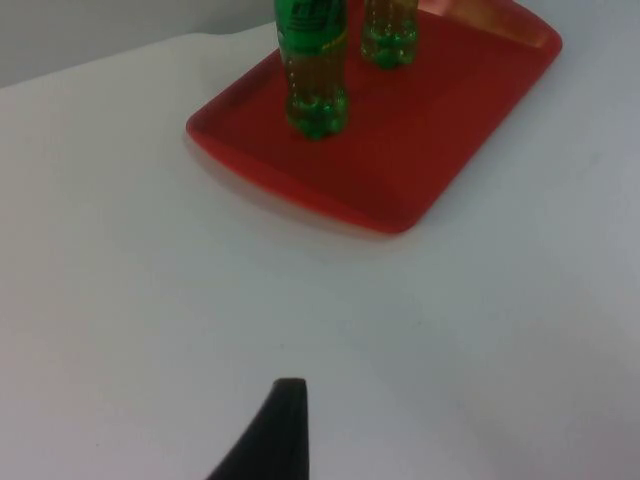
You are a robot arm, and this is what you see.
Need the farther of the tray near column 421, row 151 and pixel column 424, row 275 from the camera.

tray near column 421, row 151

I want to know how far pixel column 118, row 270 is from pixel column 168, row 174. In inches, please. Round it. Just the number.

5

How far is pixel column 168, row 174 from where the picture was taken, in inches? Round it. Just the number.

23

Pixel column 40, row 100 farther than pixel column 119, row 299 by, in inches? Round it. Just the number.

7

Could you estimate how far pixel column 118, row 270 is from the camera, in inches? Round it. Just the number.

20

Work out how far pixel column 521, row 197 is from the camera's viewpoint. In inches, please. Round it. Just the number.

21

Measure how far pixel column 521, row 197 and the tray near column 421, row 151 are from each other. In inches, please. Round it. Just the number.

4

